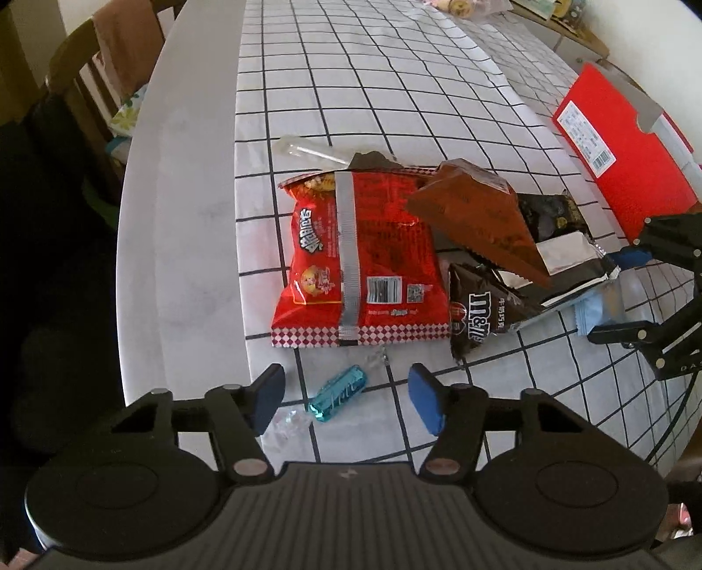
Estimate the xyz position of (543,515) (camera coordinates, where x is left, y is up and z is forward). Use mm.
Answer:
(-35, -39, 40)

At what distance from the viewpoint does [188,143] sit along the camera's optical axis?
0.221 m

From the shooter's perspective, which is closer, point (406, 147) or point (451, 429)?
point (451, 429)

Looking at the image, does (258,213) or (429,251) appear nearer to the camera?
(429,251)

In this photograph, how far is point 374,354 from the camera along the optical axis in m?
0.177

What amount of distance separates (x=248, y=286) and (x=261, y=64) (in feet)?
0.839

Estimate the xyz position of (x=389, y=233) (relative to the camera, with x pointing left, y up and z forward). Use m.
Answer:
(-0.023, 0.031, 0.173)

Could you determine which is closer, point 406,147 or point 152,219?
point 152,219

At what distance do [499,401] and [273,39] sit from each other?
1.392 ft

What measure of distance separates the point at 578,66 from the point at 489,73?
3.115ft

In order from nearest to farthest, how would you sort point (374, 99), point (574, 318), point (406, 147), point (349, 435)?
point (349, 435), point (574, 318), point (406, 147), point (374, 99)

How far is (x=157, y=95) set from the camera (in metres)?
0.244

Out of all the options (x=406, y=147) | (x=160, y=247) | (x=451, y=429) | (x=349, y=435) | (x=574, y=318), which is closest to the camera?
(x=451, y=429)

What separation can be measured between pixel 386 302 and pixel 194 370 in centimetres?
10.9

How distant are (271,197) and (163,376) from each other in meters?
0.131

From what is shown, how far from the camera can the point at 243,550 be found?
3.7cm

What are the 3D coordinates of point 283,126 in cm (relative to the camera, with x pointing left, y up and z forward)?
(5.1, 13.4, 23.8)

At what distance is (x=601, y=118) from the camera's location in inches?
9.81

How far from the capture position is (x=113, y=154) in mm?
495

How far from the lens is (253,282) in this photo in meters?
0.184

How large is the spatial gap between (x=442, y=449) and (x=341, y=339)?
4.27 inches

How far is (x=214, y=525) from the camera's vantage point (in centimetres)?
4.2

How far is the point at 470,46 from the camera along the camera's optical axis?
1.212 feet
